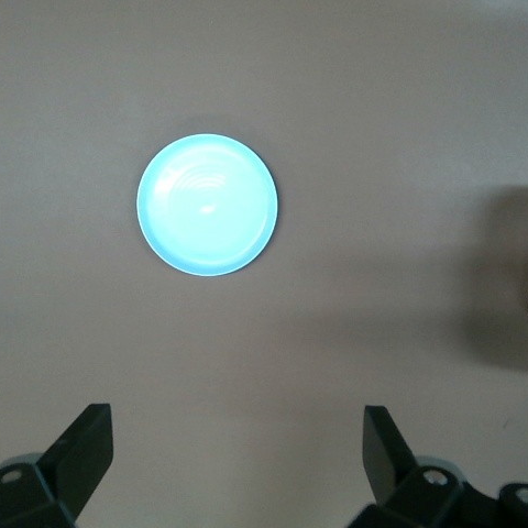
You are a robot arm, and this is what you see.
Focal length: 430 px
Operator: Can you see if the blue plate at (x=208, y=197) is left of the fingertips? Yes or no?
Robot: yes
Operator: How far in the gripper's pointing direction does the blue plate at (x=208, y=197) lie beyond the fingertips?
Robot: About 41.9 cm, forward only.
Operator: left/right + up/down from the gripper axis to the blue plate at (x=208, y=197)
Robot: Shift 6.5 cm to the left and 12.1 cm up.
